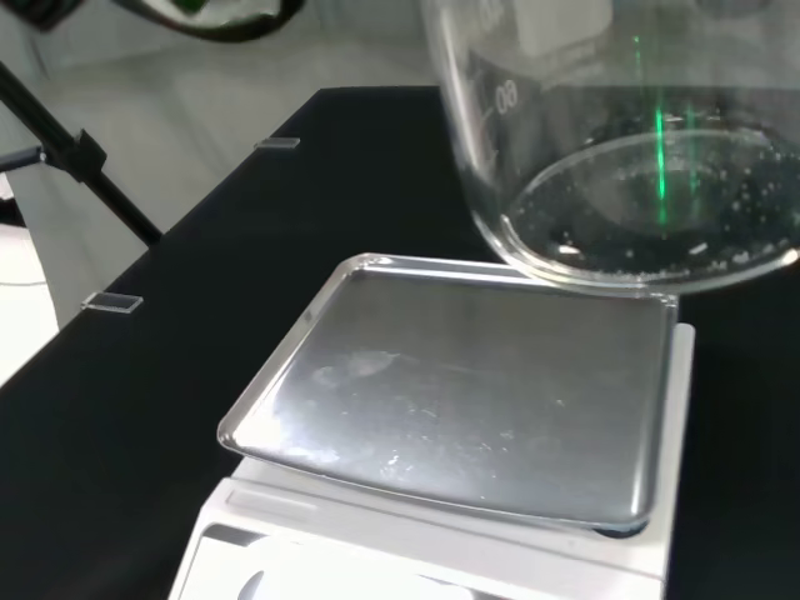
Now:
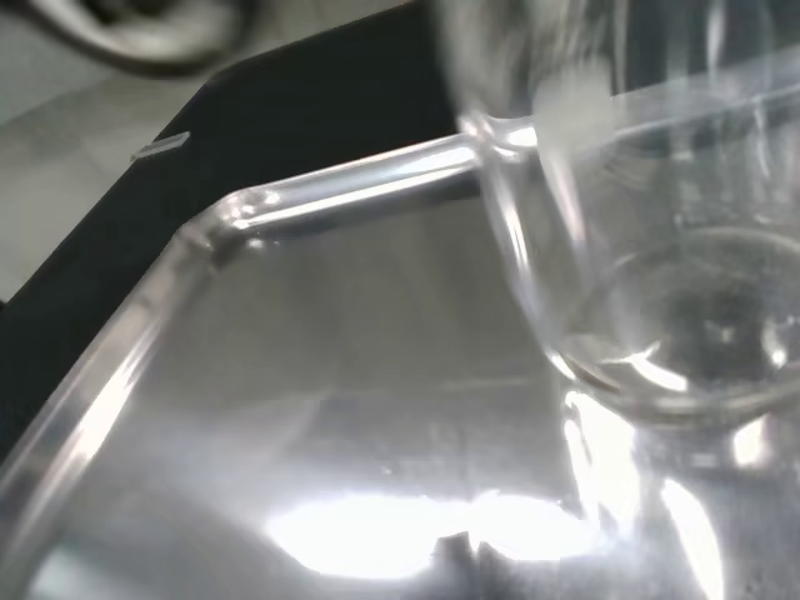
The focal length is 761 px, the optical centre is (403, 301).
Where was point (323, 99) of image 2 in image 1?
[400, 150]
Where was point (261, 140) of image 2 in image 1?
[353, 167]
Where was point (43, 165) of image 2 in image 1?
[147, 95]
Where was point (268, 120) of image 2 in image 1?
[359, 152]
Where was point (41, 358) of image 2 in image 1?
[198, 277]
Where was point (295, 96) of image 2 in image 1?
[381, 139]
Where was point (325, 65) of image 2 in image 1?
[406, 120]
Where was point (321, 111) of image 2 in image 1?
[397, 160]
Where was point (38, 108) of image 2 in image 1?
[159, 50]
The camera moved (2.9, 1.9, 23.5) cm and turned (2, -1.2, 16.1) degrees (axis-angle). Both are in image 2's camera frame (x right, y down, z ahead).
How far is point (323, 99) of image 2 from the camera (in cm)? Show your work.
Same point in image 1: (400, 150)
Lens distortion: small
Without the rotation = (400, 150) rotated by (-2, 1.2, -16.1) degrees = (378, 182)
Parallax in y = 182 - 99 = 83 px
Pixels from centre = 182 - 301 = -119 px
Depth = (focal length × move down - pixels from centre × move ahead) / parallax = (761 × 1.9 - (-119) × 23.5) / 83 = (1445.9 - (-2796.5)) / 83 = 4242.4 / 83 = 51.1 cm
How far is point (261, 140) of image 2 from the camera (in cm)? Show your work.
Same point in image 1: (353, 167)
Lens distortion: small
Without the rotation = (353, 167) rotated by (-2, 1.2, -16.1) degrees = (338, 211)
Parallax in x = 338 - 261 = 77 px
Pixels from centre = 338 - 403 = -65 px
Depth = (focal length × move right - pixels from centre × move ahead) / parallax = (761 × 2.9 - (-65) × 23.5) / 77 = (2206.9 - (-1527.5)) / 77 = 3734.4 / 77 = 48.5 cm
